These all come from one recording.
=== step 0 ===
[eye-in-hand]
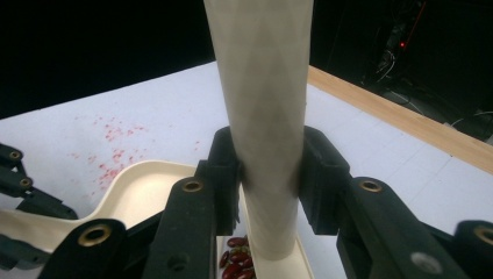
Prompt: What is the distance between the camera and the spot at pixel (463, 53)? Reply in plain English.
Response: The camera's distance to the spot at pixel (463, 53) comes out to 1.3 m.

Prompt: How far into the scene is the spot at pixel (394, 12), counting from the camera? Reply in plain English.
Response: In this image, the depth of the spot at pixel (394, 12) is roughly 1.5 m.

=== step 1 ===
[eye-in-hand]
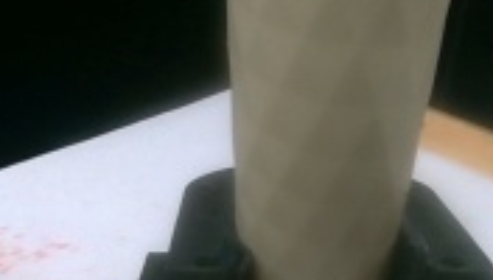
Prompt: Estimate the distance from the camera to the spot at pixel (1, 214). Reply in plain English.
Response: The distance between the lens and the spot at pixel (1, 214) is 0.4 m.

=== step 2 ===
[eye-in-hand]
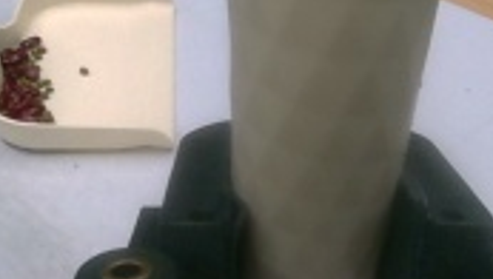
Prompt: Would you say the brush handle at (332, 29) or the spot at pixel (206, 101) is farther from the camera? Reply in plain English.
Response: Checking the brush handle at (332, 29) against the spot at pixel (206, 101), the farther from the camera turns out to be the spot at pixel (206, 101).

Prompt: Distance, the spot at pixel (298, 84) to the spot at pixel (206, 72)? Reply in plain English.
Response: The spot at pixel (206, 72) lies at a distance from the spot at pixel (298, 84) of about 0.3 m.

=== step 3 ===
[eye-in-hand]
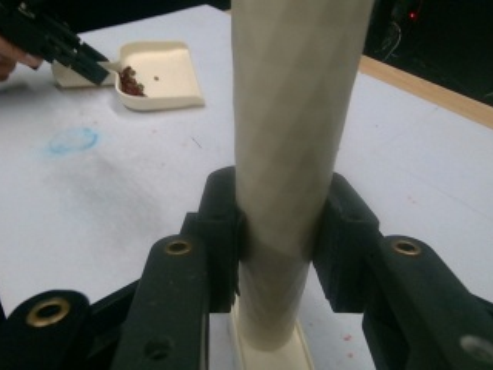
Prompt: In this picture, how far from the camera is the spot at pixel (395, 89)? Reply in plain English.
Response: In camera coordinates, the spot at pixel (395, 89) has a depth of 0.5 m.

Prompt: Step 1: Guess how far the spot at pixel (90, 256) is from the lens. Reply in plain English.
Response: The spot at pixel (90, 256) is at a depth of 0.4 m.

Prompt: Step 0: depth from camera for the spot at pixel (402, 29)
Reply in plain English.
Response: The camera is separated from the spot at pixel (402, 29) by 1.6 m.

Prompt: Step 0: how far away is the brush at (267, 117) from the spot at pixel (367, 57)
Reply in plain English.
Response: The brush at (267, 117) lies at a distance from the spot at pixel (367, 57) of about 1.5 m.

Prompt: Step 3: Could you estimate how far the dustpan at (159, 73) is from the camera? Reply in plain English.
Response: Seen from the camera, the dustpan at (159, 73) lies at a depth of 0.5 m.

